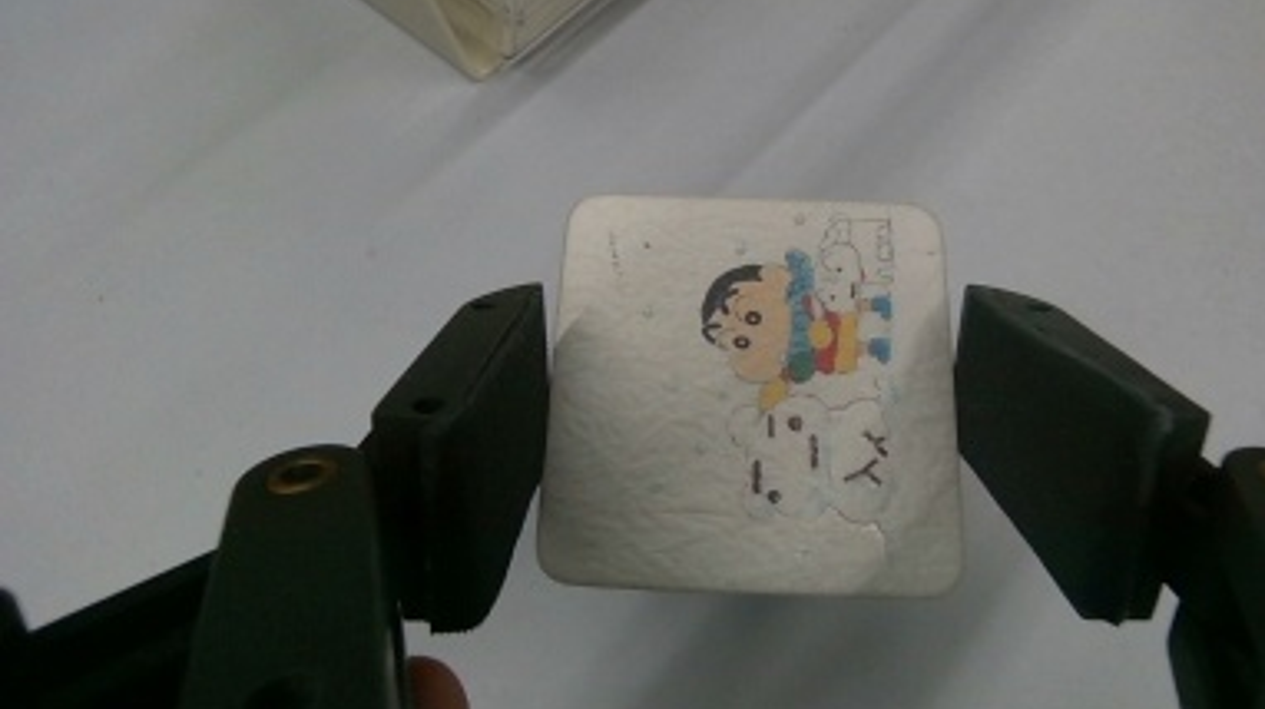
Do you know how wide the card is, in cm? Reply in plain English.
In reality, the card is 5.1 centimetres wide.
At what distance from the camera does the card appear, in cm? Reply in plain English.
The camera sees the card at a depth of 9.0 centimetres.
